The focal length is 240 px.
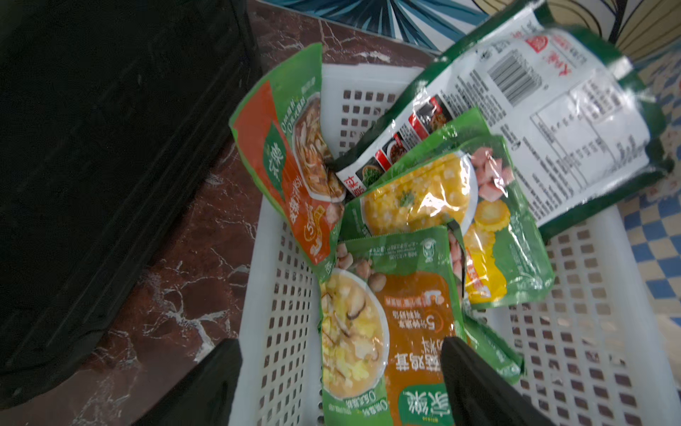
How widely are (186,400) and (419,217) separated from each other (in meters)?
0.179

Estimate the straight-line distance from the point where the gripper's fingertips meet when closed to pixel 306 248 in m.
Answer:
0.092

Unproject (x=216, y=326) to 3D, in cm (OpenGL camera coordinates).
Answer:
(-12.2, -10.6, -23.7)

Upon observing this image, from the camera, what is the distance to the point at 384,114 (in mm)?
214

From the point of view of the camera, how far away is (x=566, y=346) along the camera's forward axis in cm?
19.1

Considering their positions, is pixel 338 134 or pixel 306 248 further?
pixel 338 134

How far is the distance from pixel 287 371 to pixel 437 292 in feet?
0.409

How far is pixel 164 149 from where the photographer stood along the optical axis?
0.208 meters

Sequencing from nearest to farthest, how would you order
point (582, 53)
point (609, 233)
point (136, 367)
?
1. point (582, 53)
2. point (609, 233)
3. point (136, 367)

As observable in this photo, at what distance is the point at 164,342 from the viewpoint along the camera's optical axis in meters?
0.230

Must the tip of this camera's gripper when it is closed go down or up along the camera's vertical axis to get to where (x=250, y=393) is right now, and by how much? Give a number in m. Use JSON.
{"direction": "down", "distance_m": 0.046}

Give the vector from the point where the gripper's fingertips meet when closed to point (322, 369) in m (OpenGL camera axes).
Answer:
(-0.016, -0.085, -0.124)

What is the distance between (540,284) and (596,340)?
0.053 meters

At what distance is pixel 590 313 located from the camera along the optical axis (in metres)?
0.181

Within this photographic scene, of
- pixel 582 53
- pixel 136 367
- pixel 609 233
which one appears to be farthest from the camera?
pixel 136 367

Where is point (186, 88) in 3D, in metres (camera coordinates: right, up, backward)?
(-0.133, 0.100, -0.207)

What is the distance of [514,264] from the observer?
185mm

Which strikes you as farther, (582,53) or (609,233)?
(609,233)

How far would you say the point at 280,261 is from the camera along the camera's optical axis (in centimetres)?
17.0

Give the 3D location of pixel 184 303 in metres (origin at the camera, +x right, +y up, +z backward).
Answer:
(-0.157, -0.087, -0.241)

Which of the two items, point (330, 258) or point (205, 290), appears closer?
point (330, 258)

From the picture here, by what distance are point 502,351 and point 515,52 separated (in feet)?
0.657

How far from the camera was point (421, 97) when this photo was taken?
0.702 feet

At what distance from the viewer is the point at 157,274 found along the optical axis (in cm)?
24.8

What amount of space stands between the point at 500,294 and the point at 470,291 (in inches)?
0.89

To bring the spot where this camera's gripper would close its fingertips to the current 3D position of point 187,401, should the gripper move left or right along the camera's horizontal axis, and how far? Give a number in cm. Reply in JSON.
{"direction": "left", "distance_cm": 4.1}

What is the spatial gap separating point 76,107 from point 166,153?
0.235ft
